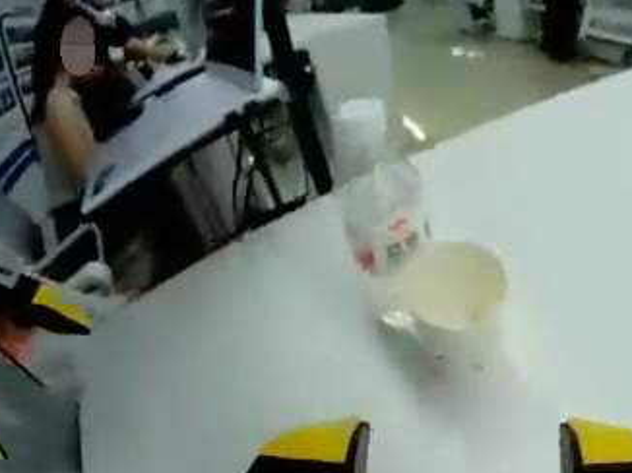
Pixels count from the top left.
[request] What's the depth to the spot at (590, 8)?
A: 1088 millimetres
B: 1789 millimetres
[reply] B
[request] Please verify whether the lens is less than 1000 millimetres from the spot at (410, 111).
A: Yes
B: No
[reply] B
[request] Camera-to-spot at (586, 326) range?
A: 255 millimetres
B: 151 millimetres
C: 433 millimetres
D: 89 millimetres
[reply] A
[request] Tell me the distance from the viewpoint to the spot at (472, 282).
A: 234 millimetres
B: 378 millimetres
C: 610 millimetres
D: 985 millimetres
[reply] A
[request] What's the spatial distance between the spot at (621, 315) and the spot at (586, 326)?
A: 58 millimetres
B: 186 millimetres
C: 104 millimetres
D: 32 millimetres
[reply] D
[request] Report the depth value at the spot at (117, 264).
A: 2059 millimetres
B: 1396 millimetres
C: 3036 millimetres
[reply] B
